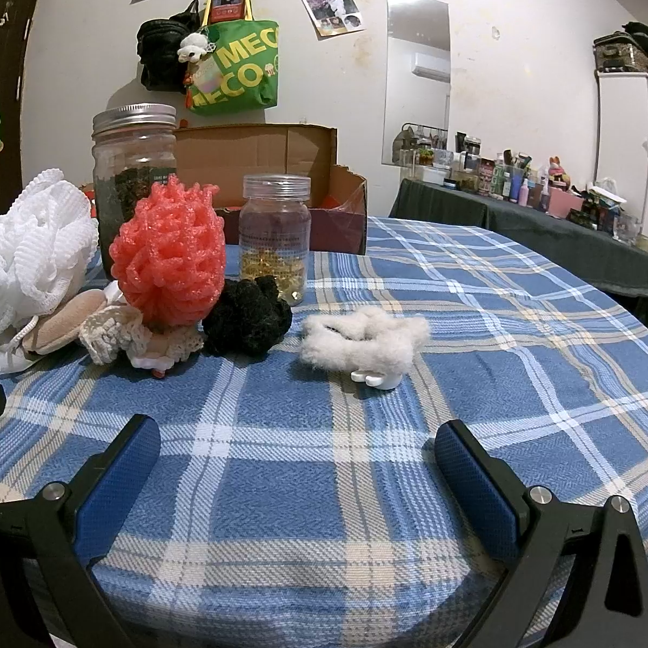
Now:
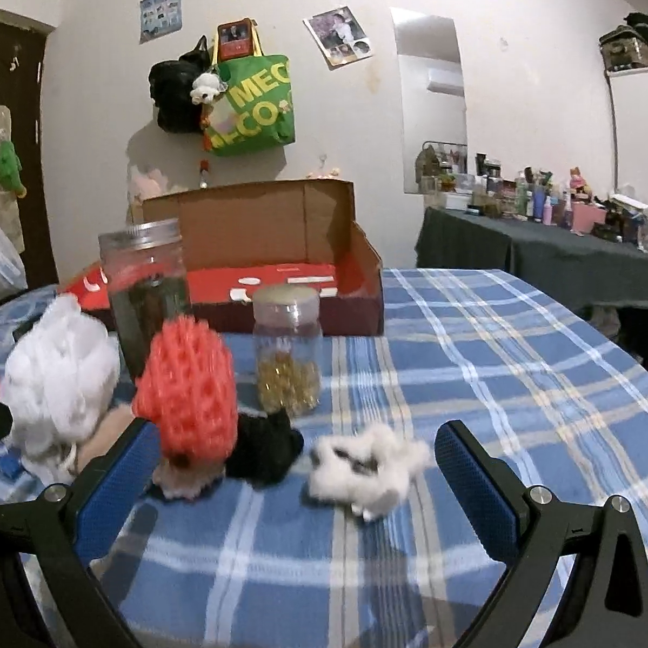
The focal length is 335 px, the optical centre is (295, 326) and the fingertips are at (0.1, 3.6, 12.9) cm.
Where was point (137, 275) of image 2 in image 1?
[124, 160]
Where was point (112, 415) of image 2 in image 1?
[83, 294]
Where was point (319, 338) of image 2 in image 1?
[307, 230]
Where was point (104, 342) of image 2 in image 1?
[85, 216]
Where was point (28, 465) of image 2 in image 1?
out of view
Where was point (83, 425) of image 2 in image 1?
[49, 294]
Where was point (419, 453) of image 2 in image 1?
[418, 325]
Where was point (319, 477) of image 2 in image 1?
[313, 343]
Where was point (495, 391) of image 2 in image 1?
[483, 302]
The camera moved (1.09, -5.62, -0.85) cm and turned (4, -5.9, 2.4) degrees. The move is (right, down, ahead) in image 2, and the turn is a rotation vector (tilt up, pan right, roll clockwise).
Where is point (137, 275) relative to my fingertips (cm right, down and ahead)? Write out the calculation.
Same point in image 1: (124, 160)
Lens distortion: too large to triangulate
Depth by eye ≈ 18.3 cm
Right of the camera ≈ -9.5 cm
Down from the camera ≈ -3.1 cm
Offset = (right, down, depth) − fingertips = (-9.5, -3.1, 18.3) − (0.1, 3.6, 12.9) = (-9.6, -6.7, 5.4) cm
Would the fingertips close on that exact spot? no
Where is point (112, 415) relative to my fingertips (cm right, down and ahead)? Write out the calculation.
Same point in image 1: (83, 294)
Lens distortion: too large to triangulate
Depth by eye ≈ 18.0 cm
Right of the camera ≈ -11.4 cm
Down from the camera ≈ 5.5 cm
Offset = (right, down, depth) − fingertips = (-11.4, 5.5, 18.0) − (0.1, 3.6, 12.9) = (-11.5, 1.9, 5.1) cm
Would the fingertips close on that exact spot? no
